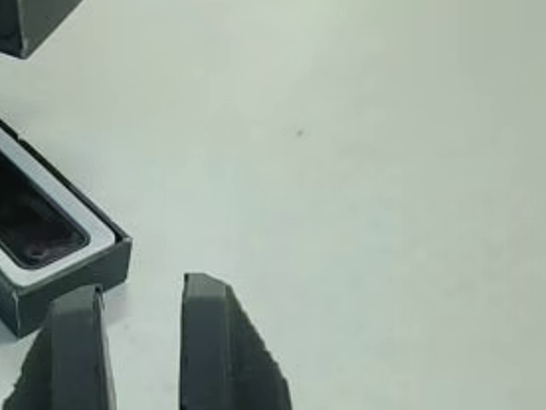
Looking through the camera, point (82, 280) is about 19.0cm away.
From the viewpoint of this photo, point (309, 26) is 43.1cm away.
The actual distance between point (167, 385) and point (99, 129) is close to 14.3cm.
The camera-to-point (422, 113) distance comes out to 37.8cm.
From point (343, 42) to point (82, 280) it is 28.7cm.
